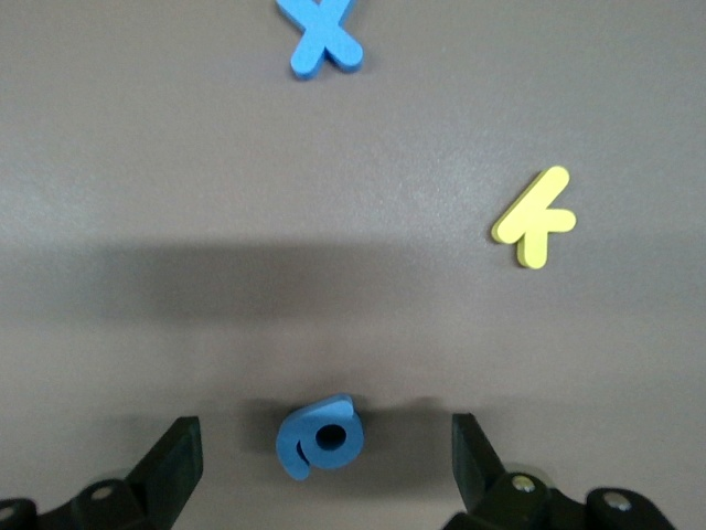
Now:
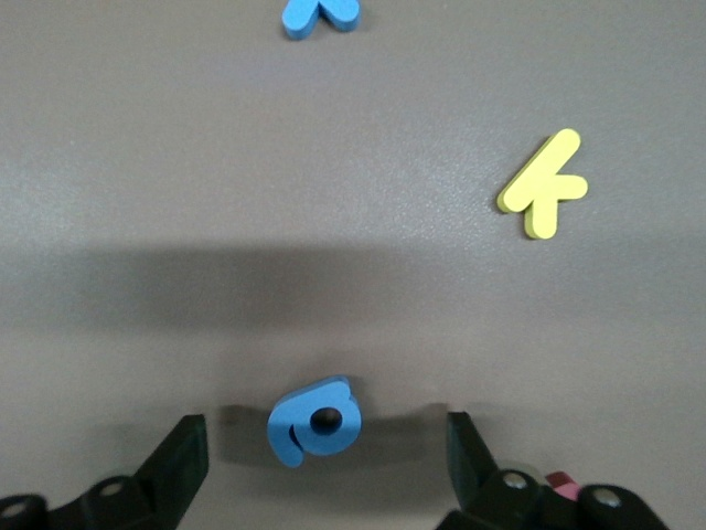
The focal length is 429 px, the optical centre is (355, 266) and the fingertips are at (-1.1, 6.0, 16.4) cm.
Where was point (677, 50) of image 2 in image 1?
[660, 92]
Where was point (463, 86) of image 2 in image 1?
[460, 124]
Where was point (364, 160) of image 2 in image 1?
[367, 193]
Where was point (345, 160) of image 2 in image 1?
[349, 193]
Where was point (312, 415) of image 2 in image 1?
[317, 431]
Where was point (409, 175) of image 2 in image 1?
[409, 206]
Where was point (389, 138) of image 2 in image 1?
[391, 172]
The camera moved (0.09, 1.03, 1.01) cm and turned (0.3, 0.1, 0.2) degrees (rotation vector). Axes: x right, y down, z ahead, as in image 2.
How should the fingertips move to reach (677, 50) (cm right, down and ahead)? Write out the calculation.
In image 1: (660, 92)
Lens distortion: small
With the camera's turn undone = (660, 92) rotated by (-0.3, -0.1, -0.2) degrees = (658, 94)
Disparity in y = 94 − 50 = 44 px
Pixels from centre = 94 − 266 = -172 px
Depth = (focal length × move down − pixels from centre × move ahead) ÷ disparity = (429 × 1.03 − (-172) × 1.01) ÷ 44 = (441.87 − (-173.72)) ÷ 44 = 615.59 ÷ 44 = 14.0 cm
Right of the camera ≈ 10.6 cm
Down from the camera ≈ -7.2 cm
From the fingertips = (right, down, depth) − fingertips = (10.6, -7.2, 14.0) − (-1.1, 6.0, 16.4) = (11.7, -13.2, -2.4) cm
Between the fingers? no
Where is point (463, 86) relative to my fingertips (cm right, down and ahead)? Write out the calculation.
In image 1: (460, 124)
Lens distortion: small
With the camera's turn undone = (460, 124) rotated by (-0.3, -0.1, -0.2) degrees = (459, 126)
Disparity in y = 126 − 86 = 40 px
Pixels from centre = 126 − 266 = -140 px
Depth = (focal length × move down − pixels from centre × move ahead) ÷ disparity = (429 × 1.03 − (-140) × 1.01) ÷ 40 = (441.87 − (-141.4)) ÷ 40 = 583.27 ÷ 40 = 14.6 cm
Right of the camera = (x − centre x) × depth ÷ focal length = (463 − 355) × 14.6 ÷ 429 = 3.7 cm
Down from the camera = (y − centre y) × depth ÷ focal length = (86 − 266) × 14.6 ÷ 429 = -6.1 cm
From the fingertips = (right, down, depth) − fingertips = (3.7, -6.1, 14.6) − (-1.1, 6.0, 16.4) = (4.8, -12.1, -1.8) cm
Between the fingers? no
